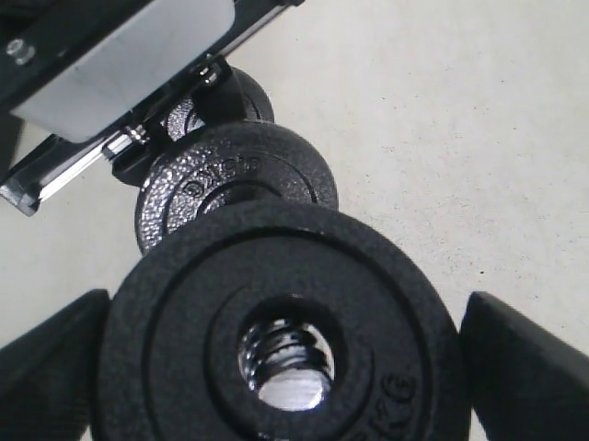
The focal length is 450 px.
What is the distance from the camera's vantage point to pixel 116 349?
8.7cm

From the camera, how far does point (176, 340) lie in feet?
0.293

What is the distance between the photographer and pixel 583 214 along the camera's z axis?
332 mm

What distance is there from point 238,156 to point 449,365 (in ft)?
0.368

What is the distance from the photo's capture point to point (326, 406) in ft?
0.277

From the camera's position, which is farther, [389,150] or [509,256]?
[389,150]

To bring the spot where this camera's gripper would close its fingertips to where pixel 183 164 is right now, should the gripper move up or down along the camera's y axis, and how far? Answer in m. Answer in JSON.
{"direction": "up", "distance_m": 0.046}

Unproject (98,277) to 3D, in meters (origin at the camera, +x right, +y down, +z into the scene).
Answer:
(-0.156, 0.062, 0.369)

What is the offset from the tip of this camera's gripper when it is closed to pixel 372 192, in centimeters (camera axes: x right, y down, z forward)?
(6.5, -3.9, 24.9)

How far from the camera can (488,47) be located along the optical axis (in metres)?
0.423

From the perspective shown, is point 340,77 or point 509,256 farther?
point 340,77

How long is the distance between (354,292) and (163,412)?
0.146 feet

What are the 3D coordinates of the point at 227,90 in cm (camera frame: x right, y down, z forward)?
(-2.7, -4.6, 18.9)

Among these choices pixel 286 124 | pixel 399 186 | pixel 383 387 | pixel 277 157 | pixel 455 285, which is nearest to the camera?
pixel 383 387

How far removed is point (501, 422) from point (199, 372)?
65 mm

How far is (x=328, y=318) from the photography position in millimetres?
96

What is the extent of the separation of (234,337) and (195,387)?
11 mm

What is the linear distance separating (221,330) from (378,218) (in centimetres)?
27.9

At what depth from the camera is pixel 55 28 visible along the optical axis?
0.126 m

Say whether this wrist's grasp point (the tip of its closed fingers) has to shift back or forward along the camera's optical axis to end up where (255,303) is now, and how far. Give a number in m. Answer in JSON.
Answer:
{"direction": "back", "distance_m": 0.026}

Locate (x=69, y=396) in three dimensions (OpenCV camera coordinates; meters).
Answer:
(-0.046, 0.040, 0.094)

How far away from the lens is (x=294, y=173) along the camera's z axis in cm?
18.3

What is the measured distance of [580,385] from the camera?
0.247ft

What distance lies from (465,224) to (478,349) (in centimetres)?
25.3

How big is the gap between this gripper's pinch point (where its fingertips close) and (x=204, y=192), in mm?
75

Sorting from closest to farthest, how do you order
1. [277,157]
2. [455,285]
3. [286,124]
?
[277,157]
[455,285]
[286,124]

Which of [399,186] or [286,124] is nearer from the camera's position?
[399,186]
